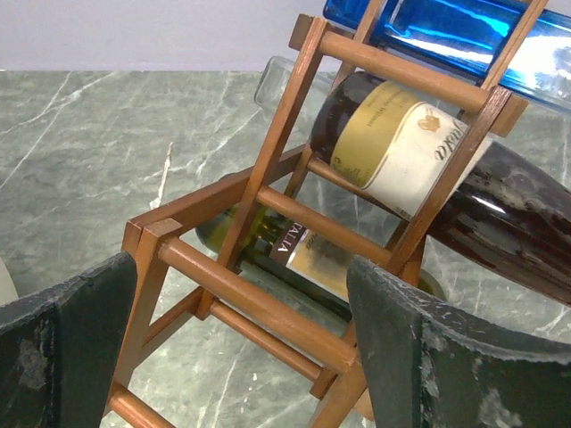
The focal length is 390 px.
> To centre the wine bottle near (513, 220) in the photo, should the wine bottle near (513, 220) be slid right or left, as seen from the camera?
left
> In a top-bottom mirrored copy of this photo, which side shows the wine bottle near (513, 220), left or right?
right
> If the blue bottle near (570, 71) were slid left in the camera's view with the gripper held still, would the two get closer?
yes
